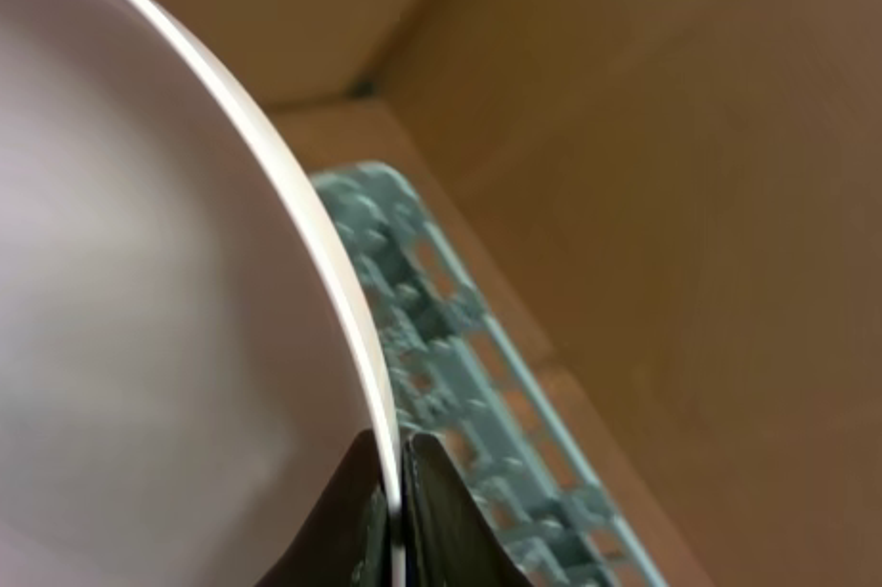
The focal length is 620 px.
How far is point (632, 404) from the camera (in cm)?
64.0
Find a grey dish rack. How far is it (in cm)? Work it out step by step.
Location: (563, 530)
Opposite edges: (417, 427), (523, 359)
Span in the image = sqrt((523 - 417)^2 + (427 - 359)^2) = 126 px
Physical span: about 10.7 cm
Distance = focal length * physical span / span in the image = 620 * 10.7 / 126 = 52.7 cm
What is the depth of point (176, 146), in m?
0.116
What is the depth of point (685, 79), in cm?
54.3
